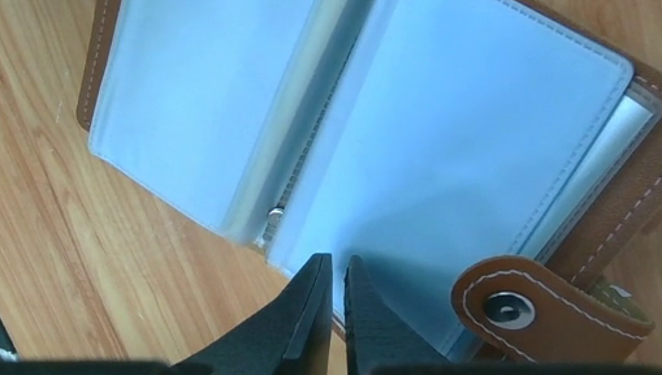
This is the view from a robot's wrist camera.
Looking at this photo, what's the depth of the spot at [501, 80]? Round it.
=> 12 cm, roughly.
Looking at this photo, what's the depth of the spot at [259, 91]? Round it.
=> 15 cm, roughly.
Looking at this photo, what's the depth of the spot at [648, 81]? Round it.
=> 10 cm, roughly.
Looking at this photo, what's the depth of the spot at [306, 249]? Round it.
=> 16 cm, roughly.
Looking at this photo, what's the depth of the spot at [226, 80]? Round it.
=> 15 cm, roughly.
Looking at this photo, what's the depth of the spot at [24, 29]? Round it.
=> 19 cm, roughly.
